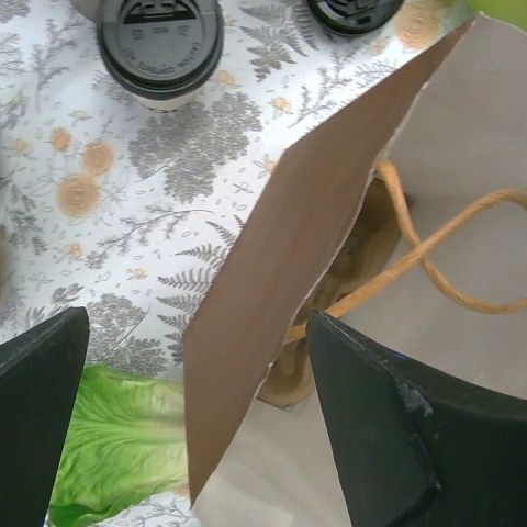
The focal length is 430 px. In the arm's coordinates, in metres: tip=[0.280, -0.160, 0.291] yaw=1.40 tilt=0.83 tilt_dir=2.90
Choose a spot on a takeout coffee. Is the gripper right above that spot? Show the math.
Takeout coffee: at (161, 44)
Going straight down, the gripper lands at: (179, 272)
Gap right in the image ≈ -0.015 m
Gap up in the image ≈ 0.162 m
Image right, in the arm's axes = (cos(yaw), sin(yaw)) = (cos(1.40), sin(1.40)) = (0.170, 0.985)
Image up, in the arm's axes = (-sin(yaw), cos(yaw)) = (-0.985, 0.170)
Move = gap right * image right + gap up * image up = -0.015 * (0.170, 0.985) + 0.162 * (-0.985, 0.170) = (-0.162, 0.013) m
Goal = tip + move = (0.280, -0.160) + (-0.162, 0.013) = (0.118, -0.147) m
Length of the move = sqrt((-0.162)^2 + 0.013^2) = 0.163 m
Lined up (within 0.02 m)? 0.163 >= 0.02, so no
